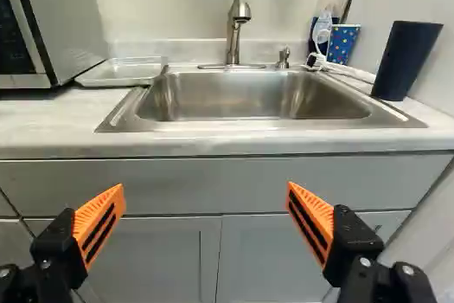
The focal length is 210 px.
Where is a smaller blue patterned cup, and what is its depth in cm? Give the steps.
Pixel: (342, 43)
Opposite edges: (330, 40), (354, 45)
Apparent size = √((354 - 330)² + (45 - 40)²) = 25 px
Physical size ≈ 8.1 cm
Depth = focal length × physical size / apparent size = 210 × 8.1 / 25 = 68.0 cm
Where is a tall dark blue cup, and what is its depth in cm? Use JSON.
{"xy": [405, 60], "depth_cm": 44.0}
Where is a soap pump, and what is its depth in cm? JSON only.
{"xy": [284, 58], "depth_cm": 76.8}
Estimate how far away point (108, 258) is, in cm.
53.9
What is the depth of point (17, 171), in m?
0.383
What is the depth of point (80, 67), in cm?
62.1
